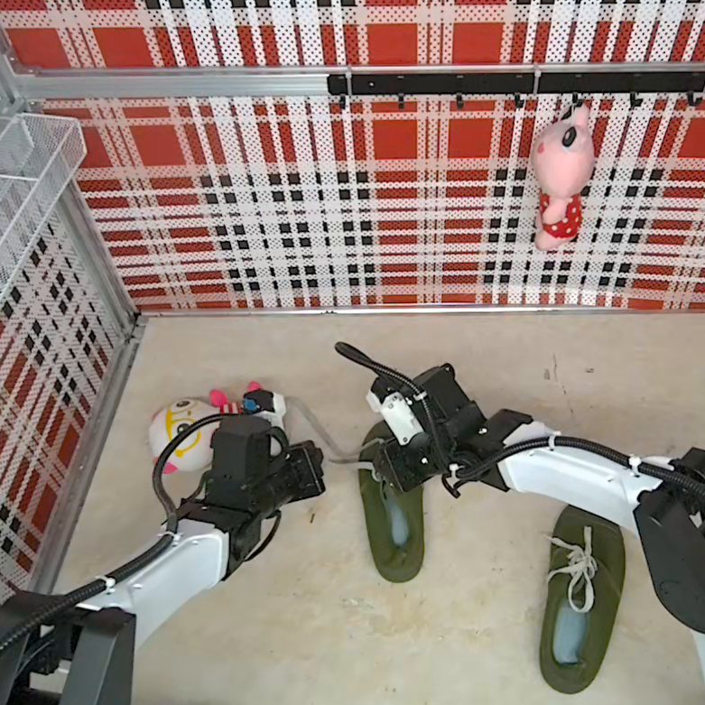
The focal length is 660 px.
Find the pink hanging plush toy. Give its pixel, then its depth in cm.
(562, 143), 91.9 cm
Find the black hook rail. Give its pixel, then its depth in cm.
(694, 86), 90.8 cm
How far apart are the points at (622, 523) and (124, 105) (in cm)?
88.5
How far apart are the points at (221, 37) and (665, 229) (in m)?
0.773
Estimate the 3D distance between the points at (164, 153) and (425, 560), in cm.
72.7
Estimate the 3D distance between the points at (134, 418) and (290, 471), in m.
0.431
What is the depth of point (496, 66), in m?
0.919
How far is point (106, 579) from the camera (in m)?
0.491
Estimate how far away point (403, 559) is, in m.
0.866
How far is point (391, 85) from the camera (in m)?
0.911
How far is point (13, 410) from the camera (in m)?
0.937
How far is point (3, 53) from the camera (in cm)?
87.2
